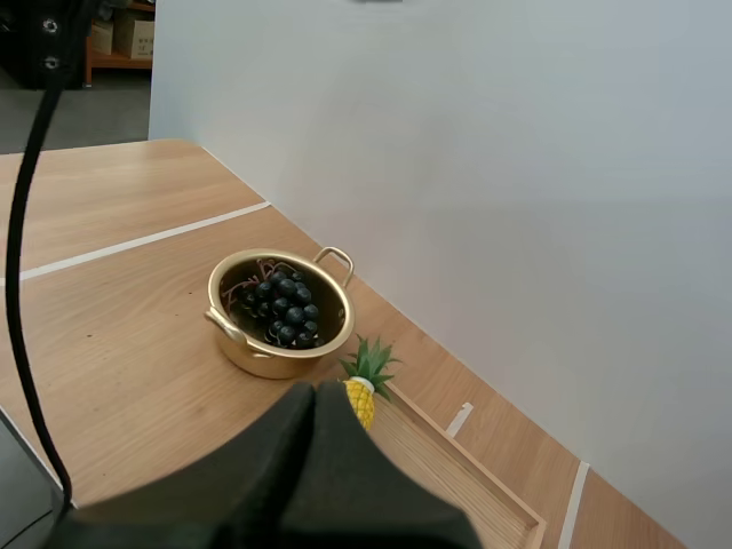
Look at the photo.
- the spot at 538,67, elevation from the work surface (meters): 0.369
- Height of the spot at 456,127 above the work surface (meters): 0.272
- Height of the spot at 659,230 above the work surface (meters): 0.296
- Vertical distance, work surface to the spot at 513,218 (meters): 0.219
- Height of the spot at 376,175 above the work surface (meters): 0.158
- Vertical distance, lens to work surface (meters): 0.408
